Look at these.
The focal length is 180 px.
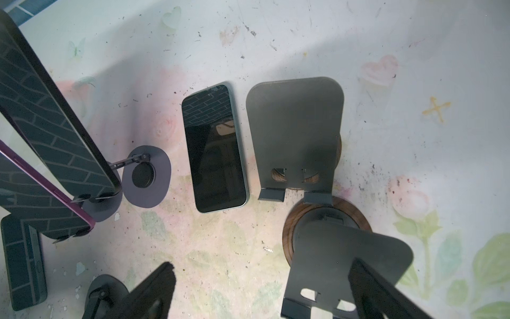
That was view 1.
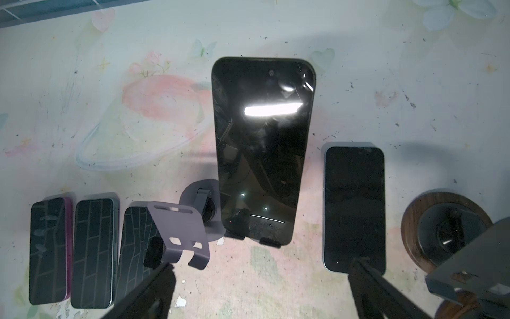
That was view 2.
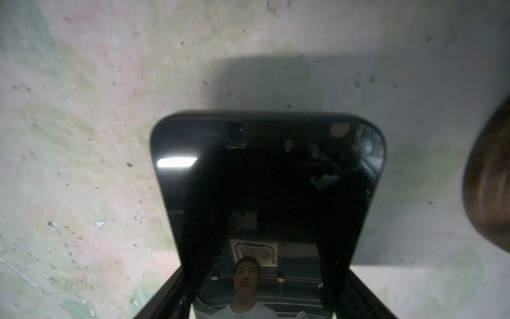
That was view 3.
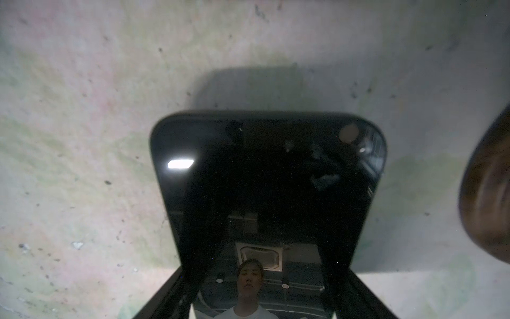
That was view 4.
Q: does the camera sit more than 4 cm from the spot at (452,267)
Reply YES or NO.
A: YES
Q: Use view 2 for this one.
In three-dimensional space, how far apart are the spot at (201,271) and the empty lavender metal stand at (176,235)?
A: About 7.8 cm
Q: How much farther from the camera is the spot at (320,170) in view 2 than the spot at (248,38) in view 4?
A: 18.5 cm
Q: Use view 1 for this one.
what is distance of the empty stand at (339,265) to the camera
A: About 12.2 cm
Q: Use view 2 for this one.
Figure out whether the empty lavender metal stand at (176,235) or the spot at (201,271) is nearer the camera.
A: The empty lavender metal stand at (176,235)
